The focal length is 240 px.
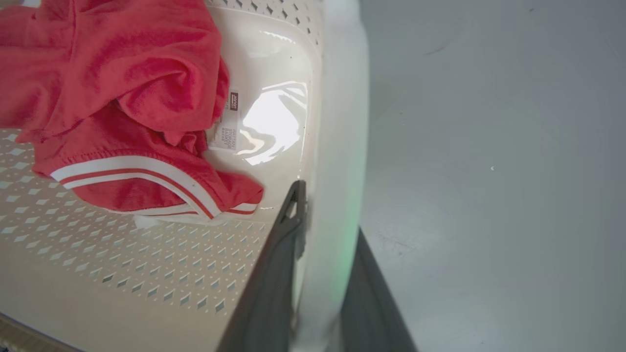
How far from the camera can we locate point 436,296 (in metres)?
0.247

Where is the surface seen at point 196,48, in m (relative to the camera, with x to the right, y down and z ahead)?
(-0.083, -0.092, 0.176)

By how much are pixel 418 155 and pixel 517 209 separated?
0.328 ft

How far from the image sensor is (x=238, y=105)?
0.221 m

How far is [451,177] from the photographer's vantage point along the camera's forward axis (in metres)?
0.216

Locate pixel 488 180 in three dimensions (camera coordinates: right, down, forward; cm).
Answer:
(15.7, 0.6, 21.0)

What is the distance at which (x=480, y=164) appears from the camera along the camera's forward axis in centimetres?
20.8

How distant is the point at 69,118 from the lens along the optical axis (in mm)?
161

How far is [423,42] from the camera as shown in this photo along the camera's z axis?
0.630 ft

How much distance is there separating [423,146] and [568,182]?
0.124 m

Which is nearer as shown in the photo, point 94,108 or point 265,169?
point 94,108

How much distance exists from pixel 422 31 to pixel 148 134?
0.229 meters

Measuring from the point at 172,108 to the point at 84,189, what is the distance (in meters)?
0.089

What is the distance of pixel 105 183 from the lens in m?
0.179

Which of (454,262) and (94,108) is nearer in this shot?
(94,108)

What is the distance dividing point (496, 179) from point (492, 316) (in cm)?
14.8

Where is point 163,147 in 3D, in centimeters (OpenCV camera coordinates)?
(-11.5, -2.1, 18.9)

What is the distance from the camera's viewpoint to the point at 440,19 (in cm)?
18.5

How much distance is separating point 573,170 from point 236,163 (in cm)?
29.3

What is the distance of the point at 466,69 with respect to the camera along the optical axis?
19.1 centimetres
